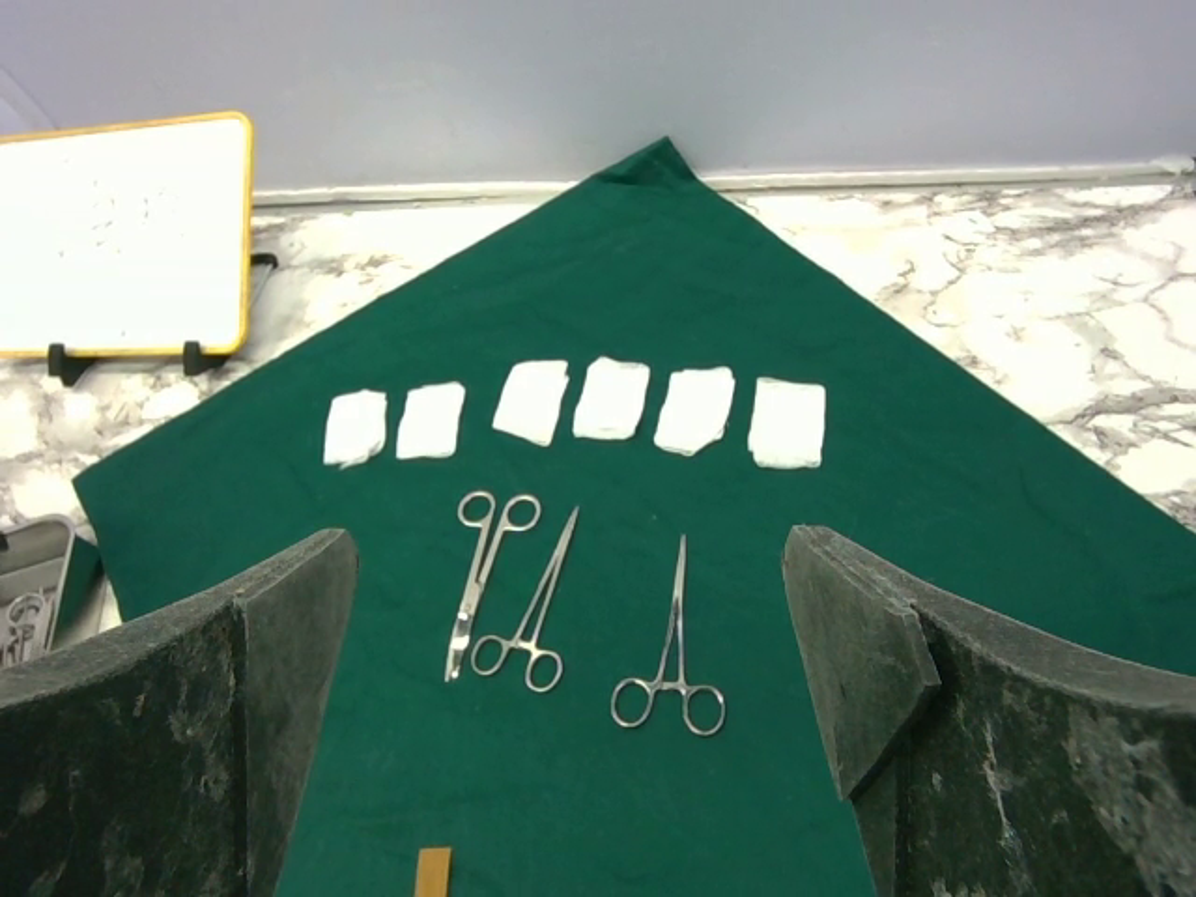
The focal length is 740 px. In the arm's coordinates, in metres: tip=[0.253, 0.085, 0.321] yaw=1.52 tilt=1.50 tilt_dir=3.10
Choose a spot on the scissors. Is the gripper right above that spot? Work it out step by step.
Scissors: at (658, 683)
Where the gripper would land: (693, 810)
Error right in the image ≈ -0.014 m
Error up in the image ≈ 0.069 m
Image right, in the arm's axes = (cos(yaw), sin(yaw)) = (cos(1.52), sin(1.52)) = (0.051, 0.999)
Image up, in the arm's axes = (-sin(yaw), cos(yaw)) = (-0.999, 0.051)
Move = error right * image right + error up * image up = -0.014 * (0.051, 0.999) + 0.069 * (-0.999, 0.051) = (-0.070, -0.010) m
Target = tip + move = (0.253, 0.085) + (-0.070, -0.010) = (0.183, 0.075) m
Length of the move = sqrt((-0.070)^2 + (-0.010)^2) = 0.071 m
Lined up (within 0.02 m)? 0.071 >= 0.02, so no
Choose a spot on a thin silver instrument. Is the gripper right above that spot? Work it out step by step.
Thin silver instrument: at (479, 499)
Where the gripper would land: (693, 810)
Error right in the image ≈ -0.135 m
Error up in the image ≈ 0.211 m
Image right, in the arm's axes = (cos(yaw), sin(yaw)) = (cos(1.52), sin(1.52)) = (0.051, 0.999)
Image up, in the arm's axes = (-sin(yaw), cos(yaw)) = (-0.999, 0.051)
Move = error right * image right + error up * image up = -0.135 * (0.051, 0.999) + 0.211 * (-0.999, 0.051) = (-0.218, -0.124) m
Target = tip + move = (0.253, 0.085) + (-0.218, -0.124) = (0.035, -0.039) m
Length of the move = sqrt((-0.218)^2 + (-0.124)^2) = 0.251 m
Lined up (within 0.02 m)? 0.251 >= 0.02, so no
